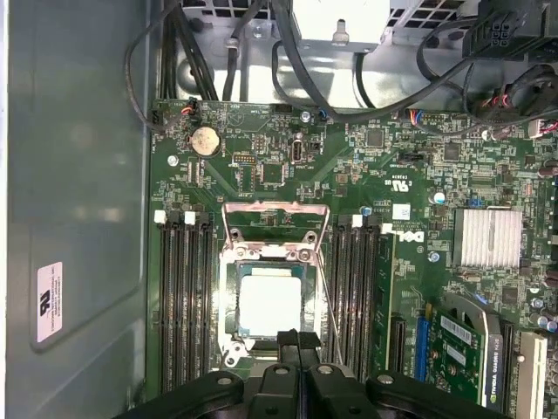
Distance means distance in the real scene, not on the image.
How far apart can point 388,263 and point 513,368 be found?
14.0cm

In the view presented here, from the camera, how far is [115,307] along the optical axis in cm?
20.9

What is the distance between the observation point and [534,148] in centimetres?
25.8

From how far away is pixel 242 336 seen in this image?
0.253 meters

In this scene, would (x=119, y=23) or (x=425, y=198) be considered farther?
(x=425, y=198)

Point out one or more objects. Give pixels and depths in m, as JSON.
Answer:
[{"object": "motherboard", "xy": [262, 165], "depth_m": 0.254}, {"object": "socket", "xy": [233, 300], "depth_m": 0.255}]

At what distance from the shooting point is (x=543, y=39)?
7.19 inches

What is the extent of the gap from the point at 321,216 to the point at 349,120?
0.072m

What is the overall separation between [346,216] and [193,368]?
160mm

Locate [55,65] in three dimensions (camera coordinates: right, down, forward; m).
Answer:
(-0.093, -0.061, 0.141)

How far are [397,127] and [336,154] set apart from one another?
0.050m

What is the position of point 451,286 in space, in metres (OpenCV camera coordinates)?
(0.131, 0.056, 0.261)

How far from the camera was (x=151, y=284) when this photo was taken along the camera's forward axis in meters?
0.254

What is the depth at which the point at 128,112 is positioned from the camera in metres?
0.215

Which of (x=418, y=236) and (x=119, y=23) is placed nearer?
(x=119, y=23)

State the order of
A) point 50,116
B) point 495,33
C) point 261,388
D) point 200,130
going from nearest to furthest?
point 261,388 < point 50,116 < point 495,33 < point 200,130

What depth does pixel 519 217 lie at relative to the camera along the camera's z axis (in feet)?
0.827

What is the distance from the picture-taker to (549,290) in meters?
0.262
